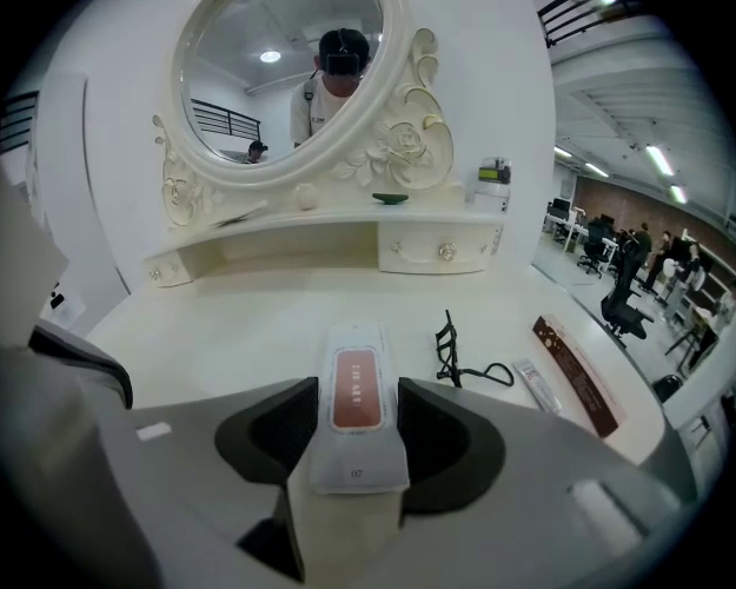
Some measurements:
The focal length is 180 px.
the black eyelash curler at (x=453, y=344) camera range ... 12.3 centimetres
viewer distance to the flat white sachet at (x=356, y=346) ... 12.9 centimetres
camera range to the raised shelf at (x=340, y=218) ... 20.5 centimetres
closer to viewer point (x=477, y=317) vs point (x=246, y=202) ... Point (x=477, y=317)
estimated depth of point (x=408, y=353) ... 14.2 centimetres
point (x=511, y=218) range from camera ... 32.9 centimetres
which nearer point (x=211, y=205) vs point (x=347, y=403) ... Point (x=347, y=403)
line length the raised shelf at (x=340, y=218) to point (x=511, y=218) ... 39.5 centimetres
